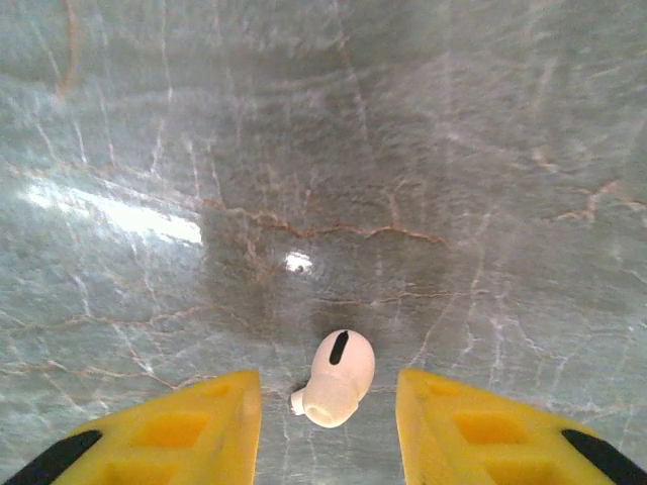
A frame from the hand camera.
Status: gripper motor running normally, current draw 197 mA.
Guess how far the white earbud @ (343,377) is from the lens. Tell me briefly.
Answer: About 90 mm from the camera.
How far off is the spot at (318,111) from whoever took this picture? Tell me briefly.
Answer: Roughly 75 mm.
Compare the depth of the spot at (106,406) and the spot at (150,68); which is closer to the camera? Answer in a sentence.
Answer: The closer one is the spot at (150,68).
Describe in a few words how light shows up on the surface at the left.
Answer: A bright, glaring reflection
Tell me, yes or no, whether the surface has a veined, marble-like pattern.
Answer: Yes, it does.
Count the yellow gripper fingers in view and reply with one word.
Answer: Two
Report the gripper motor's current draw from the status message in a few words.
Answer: 197 mA
